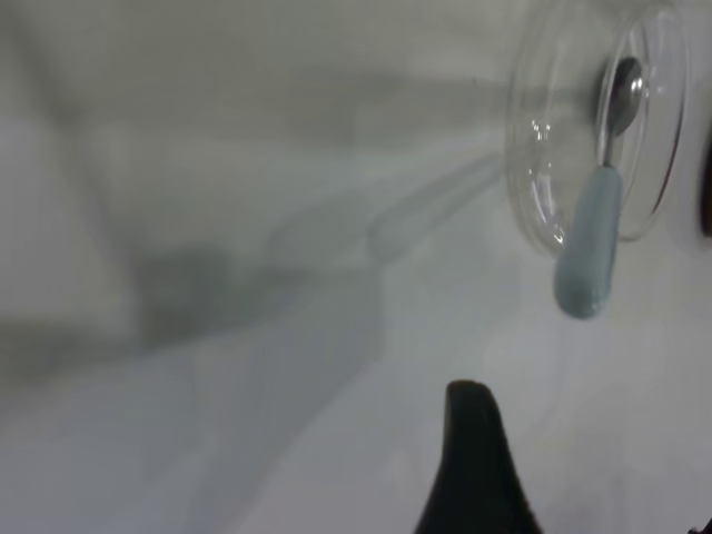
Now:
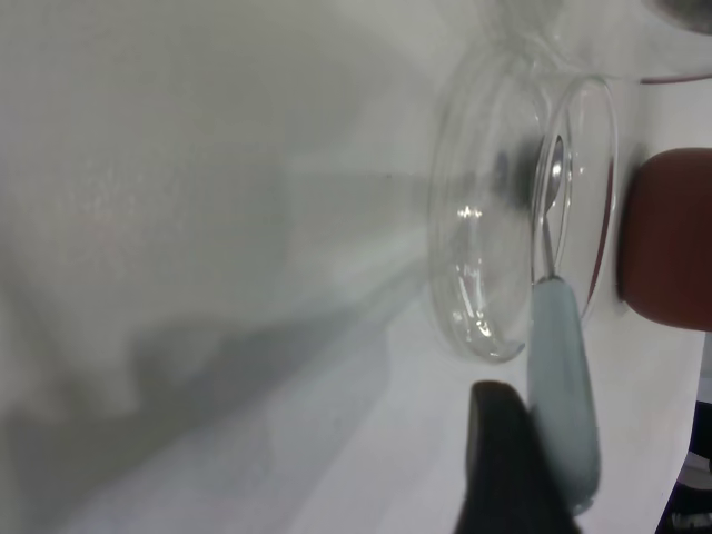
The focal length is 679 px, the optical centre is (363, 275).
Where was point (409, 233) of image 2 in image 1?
[489, 131]
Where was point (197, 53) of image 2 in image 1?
out of view
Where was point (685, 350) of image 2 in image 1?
out of view
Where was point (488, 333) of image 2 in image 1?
[557, 232]
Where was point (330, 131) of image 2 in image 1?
[428, 38]
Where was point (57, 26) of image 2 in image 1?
out of view
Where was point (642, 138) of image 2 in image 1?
out of view
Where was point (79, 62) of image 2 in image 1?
out of view
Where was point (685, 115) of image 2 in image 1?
out of view
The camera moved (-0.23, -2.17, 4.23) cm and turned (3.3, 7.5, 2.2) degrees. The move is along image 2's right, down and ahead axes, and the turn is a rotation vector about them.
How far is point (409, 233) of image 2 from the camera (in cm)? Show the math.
Same point in image 1: (489, 131)
Lens distortion: small
Corrected for the turn = (489, 131) rotated by (-3.3, -7.5, -2.2) degrees = (393, 170)
Disparity in y = 170 − 233 = -63 px
Pixels from centre = 170 − 275 = -105 px
Depth = (focal length × move down − pixels from centre × move ahead) / disparity = (679 × (-2.17) − (-105) × 4.23) / (-63) = (-1473.43 − (-444.15)) / (-63) = -1029.28 / (-63) = 16.3 cm
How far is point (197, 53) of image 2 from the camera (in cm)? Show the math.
Same point in image 1: out of view, so can't triangulate
Estimated depth ≈ 10.3 cm
